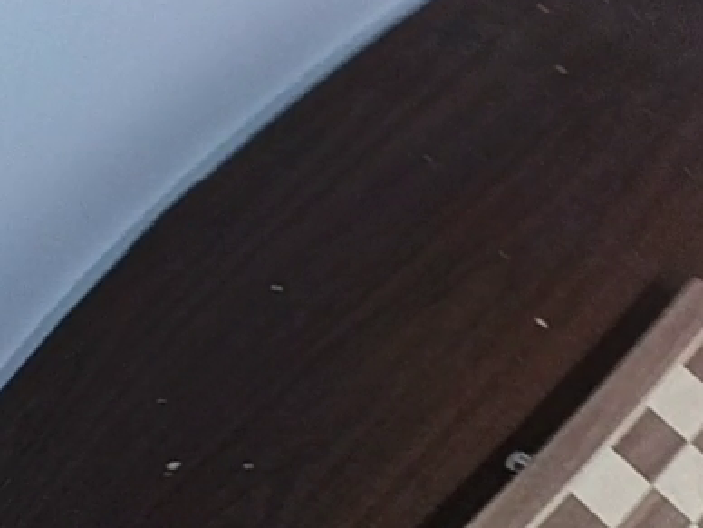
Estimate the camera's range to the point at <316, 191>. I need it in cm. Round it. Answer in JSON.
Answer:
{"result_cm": 45}
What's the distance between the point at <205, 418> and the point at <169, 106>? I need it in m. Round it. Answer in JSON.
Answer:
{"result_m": 0.25}
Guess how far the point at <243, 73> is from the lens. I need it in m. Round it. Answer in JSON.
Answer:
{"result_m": 0.51}
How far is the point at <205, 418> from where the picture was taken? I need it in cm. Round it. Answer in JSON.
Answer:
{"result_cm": 38}
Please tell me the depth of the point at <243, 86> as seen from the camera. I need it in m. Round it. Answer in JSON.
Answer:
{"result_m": 0.51}
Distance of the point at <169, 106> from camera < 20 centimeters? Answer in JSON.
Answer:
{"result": false}
